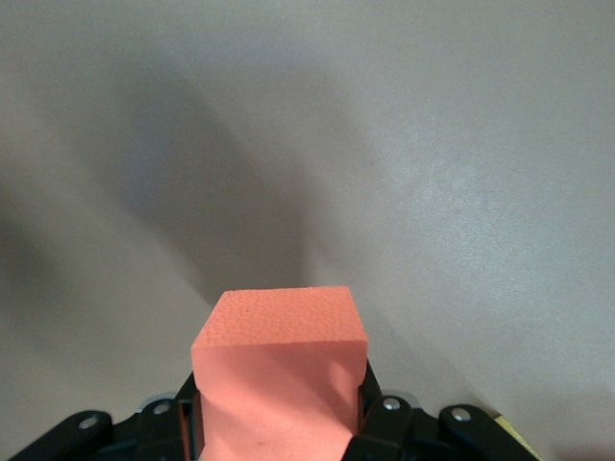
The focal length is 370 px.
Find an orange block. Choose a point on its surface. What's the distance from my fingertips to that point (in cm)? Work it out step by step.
Where the fingertips would meet: pixel (285, 367), depth ≈ 16.4 cm
Orange block: pixel (281, 354), depth ≈ 12.7 cm
Ahead = object depth − fingertip depth = 12.7 − 16.4 = -3.7 cm
Right of the fingertips ≈ 0.1 cm
Down from the fingertips ≈ -1.8 cm
Distance = √(ahead² + right² + down²) = √((-3.7)² + 0.1² + (-1.8)²) = 4.1 cm
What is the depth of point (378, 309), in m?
0.239
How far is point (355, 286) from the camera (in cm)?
23.6
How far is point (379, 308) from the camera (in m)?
0.239
